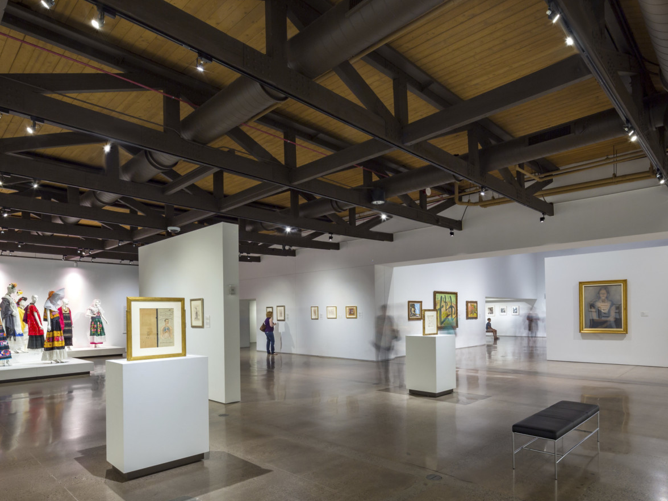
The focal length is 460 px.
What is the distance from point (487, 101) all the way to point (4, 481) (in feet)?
20.3

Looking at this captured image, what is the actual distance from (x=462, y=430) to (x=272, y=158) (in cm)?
469

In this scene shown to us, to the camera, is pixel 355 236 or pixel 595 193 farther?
pixel 355 236

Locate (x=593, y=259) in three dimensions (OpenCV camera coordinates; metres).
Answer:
(7.69, 0.28, 13.14)

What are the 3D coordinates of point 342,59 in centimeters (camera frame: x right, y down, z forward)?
(7, -150, 359)

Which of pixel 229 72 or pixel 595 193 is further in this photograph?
pixel 595 193

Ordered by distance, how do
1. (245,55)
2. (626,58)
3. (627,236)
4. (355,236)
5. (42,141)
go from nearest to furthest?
(245,55) < (626,58) < (42,141) < (627,236) < (355,236)

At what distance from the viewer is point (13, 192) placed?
10415 millimetres

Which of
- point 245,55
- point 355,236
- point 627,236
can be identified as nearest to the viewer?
point 245,55

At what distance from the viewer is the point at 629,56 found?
4.72 meters

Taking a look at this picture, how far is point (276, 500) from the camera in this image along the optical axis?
4036mm

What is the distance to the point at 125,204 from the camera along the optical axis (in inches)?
415

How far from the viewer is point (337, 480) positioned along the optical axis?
14.7 feet

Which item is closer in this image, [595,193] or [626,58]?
[626,58]

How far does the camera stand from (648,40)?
182 inches

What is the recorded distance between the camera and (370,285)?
14.4 meters

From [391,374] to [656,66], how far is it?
28.0 feet

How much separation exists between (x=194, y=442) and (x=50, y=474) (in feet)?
4.68

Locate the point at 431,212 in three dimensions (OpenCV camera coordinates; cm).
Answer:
(231, -90, 1070)

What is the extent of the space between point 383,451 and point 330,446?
67 centimetres

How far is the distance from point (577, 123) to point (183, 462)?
635 cm

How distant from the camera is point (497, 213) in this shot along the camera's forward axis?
35.6ft

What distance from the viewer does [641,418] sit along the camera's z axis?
6.46 meters
